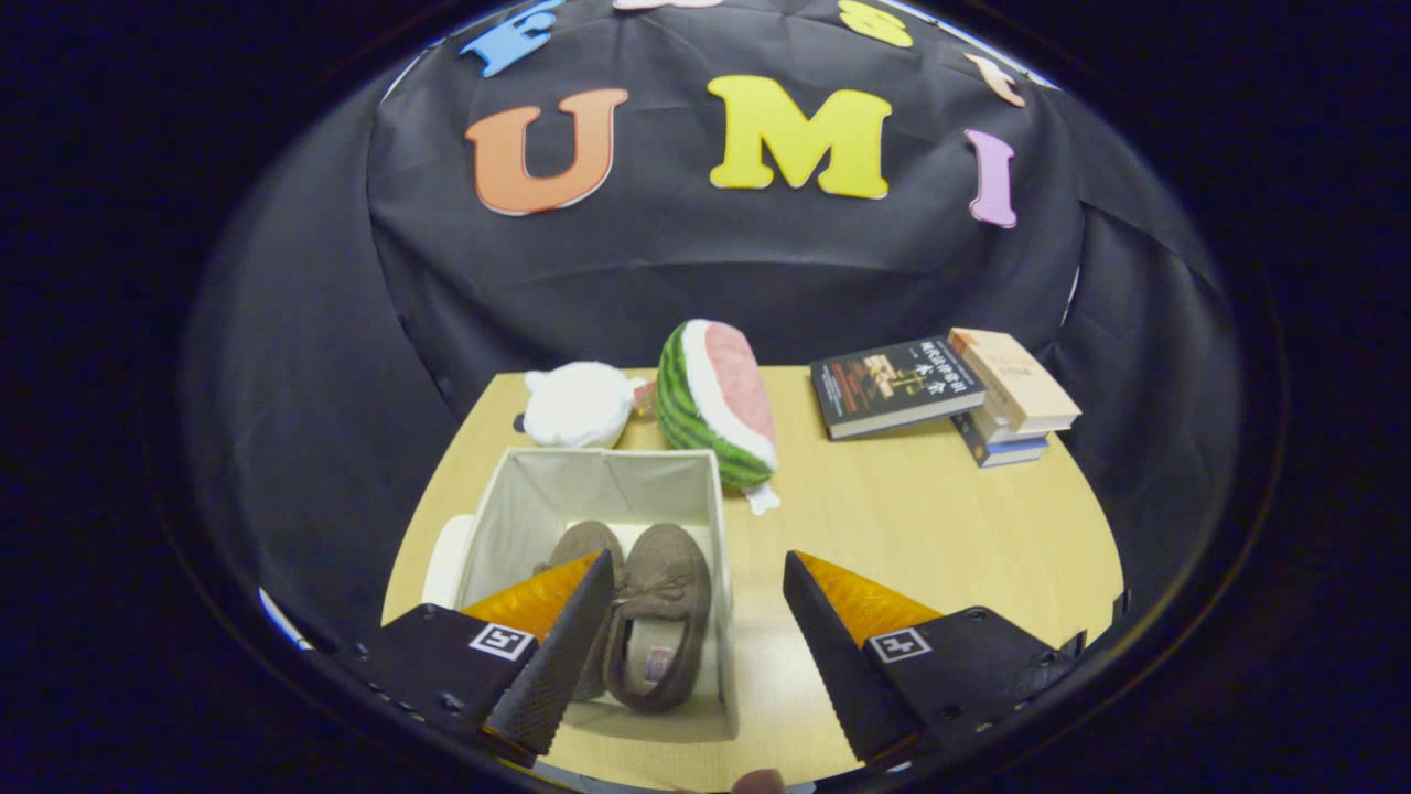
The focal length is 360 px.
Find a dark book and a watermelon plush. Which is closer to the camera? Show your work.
Dark book: at (889, 387), depth ≈ 50.1 cm
Watermelon plush: at (712, 400), depth ≈ 39.5 cm
Comparison: 39.5 < 50.1
Closer: watermelon plush
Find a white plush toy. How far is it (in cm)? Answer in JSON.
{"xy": [580, 395], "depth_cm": 43.3}
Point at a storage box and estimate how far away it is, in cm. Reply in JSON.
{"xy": [556, 489], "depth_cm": 31.2}
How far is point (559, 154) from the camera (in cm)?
46.1
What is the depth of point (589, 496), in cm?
32.5
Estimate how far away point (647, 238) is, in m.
0.60
